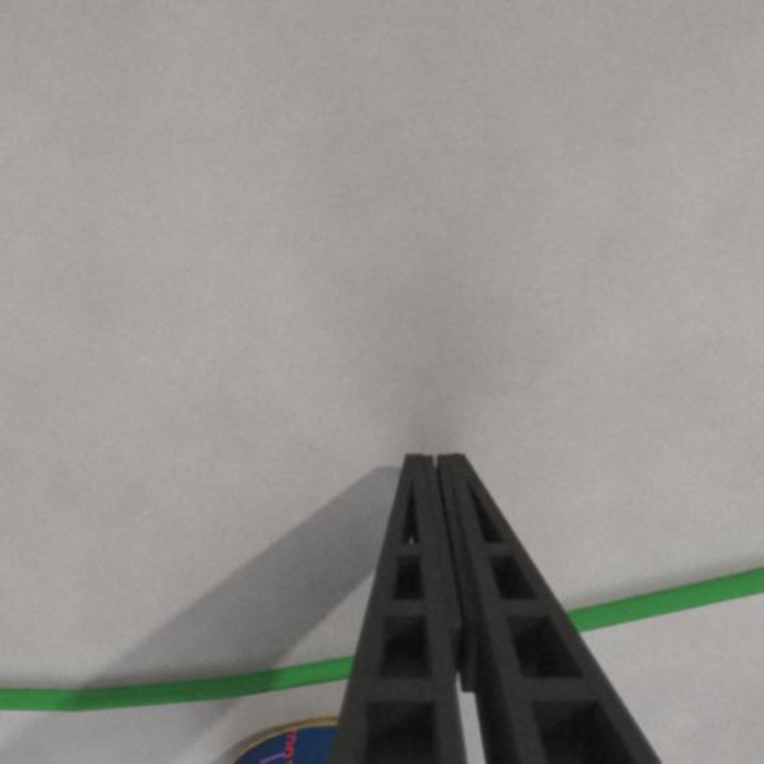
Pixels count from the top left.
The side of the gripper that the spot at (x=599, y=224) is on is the right.
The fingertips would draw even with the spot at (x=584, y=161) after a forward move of 0.006 m.
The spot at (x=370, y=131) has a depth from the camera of 0.080 m.
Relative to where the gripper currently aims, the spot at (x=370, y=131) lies 0.013 m to the left and 0.066 m up.
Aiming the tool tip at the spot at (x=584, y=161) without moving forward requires 0.023 m to the right and 0.062 m up.
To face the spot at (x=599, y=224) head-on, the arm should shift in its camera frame up.
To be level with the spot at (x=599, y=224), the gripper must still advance 0.005 m.
